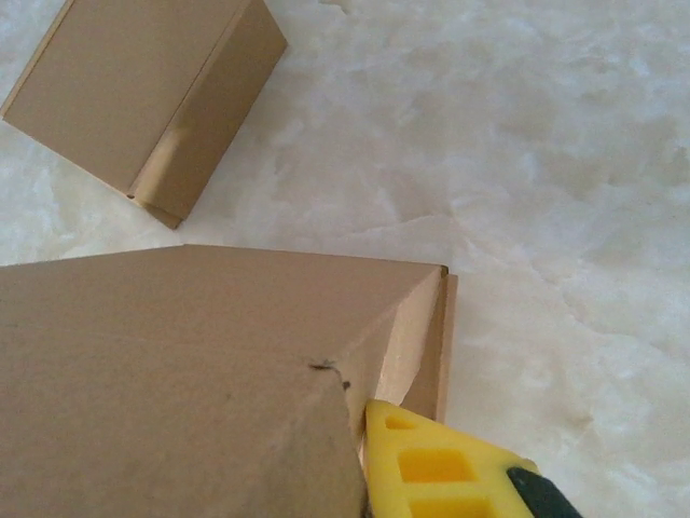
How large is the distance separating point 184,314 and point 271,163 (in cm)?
19.9

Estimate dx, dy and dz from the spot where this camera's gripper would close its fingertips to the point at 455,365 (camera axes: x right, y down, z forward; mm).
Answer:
(60, 21, 140)

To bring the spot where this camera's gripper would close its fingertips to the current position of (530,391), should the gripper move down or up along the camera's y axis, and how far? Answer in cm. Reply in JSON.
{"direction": "down", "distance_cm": 3.1}

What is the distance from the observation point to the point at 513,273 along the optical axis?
0.235 m

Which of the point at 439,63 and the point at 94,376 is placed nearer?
the point at 94,376

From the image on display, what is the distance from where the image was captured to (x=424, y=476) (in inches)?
2.85

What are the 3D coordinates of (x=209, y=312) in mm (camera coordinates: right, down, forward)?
(-37, 13, 114)

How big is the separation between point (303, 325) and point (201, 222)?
0.223m

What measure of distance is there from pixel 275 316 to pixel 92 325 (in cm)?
4.5

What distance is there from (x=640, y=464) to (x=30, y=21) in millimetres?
588

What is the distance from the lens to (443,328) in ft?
0.753

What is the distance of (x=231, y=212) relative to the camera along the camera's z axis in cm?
29.5

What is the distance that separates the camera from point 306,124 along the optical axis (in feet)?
0.959

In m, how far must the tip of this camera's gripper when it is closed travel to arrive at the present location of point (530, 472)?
0.041

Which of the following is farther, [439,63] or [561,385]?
[439,63]

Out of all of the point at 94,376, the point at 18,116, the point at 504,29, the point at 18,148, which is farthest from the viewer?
the point at 18,148

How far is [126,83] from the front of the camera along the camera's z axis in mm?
276

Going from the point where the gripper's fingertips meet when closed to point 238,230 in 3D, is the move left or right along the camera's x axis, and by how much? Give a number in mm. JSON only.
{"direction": "left", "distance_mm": 74}

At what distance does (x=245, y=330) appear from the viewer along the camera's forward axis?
0.099 metres

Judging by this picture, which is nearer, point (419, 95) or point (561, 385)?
point (561, 385)

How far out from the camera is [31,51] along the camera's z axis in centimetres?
39.4

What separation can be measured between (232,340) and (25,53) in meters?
0.465

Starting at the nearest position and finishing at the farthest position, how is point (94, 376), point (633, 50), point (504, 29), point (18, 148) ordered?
point (94, 376), point (633, 50), point (504, 29), point (18, 148)

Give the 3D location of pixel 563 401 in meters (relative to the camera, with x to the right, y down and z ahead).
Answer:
(0.112, 0.071, 0.215)

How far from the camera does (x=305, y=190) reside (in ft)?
0.925

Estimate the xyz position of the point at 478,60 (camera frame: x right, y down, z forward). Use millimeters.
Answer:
(84, -128, 266)

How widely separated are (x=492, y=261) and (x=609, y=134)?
0.317 ft
